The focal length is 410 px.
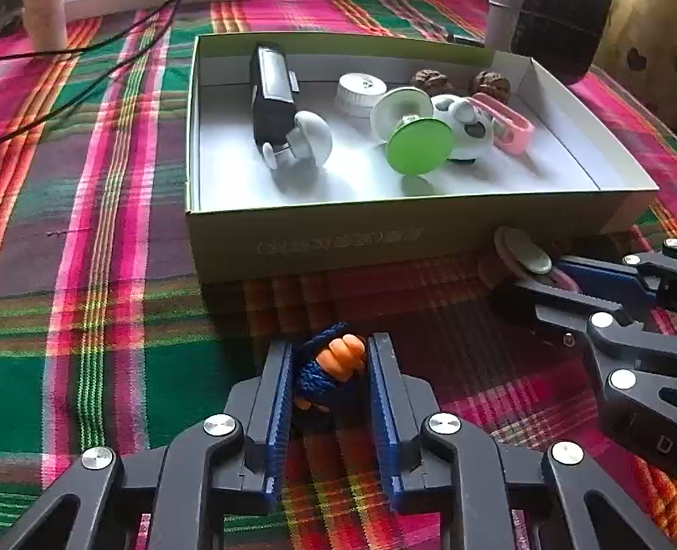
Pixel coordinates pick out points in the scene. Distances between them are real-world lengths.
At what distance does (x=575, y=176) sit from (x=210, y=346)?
0.23 metres

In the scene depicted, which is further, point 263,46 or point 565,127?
point 565,127

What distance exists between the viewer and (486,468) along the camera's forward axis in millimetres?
66

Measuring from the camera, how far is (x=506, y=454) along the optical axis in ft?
0.24

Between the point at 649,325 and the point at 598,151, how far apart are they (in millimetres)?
116

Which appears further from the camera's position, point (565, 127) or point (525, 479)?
point (565, 127)

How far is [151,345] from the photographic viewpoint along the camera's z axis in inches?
4.88

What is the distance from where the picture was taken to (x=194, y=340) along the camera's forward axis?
0.419 feet

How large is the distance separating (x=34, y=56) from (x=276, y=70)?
23.5 cm

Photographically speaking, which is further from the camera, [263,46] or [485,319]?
[263,46]

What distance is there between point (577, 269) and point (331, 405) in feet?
0.35

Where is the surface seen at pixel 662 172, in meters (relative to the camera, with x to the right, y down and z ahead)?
(0.282, -0.081, 0.261)

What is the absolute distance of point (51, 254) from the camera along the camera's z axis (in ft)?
0.45

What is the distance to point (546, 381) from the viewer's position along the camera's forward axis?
0.451 ft

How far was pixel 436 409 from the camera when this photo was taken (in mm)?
87

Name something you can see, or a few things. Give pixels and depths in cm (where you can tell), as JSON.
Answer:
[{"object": "plaid-covered desk", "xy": [0, 296], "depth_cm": 12.0}, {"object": "green box", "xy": [395, 244], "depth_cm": 14.6}, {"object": "black cylinder", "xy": [271, 99], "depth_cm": 16.7}, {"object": "black cable", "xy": [0, 85]}, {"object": "heater", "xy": [553, 6], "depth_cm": 24.7}]

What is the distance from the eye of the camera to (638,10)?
1.626 feet

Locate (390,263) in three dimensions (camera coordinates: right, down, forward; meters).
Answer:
(0.020, -0.005, 0.158)
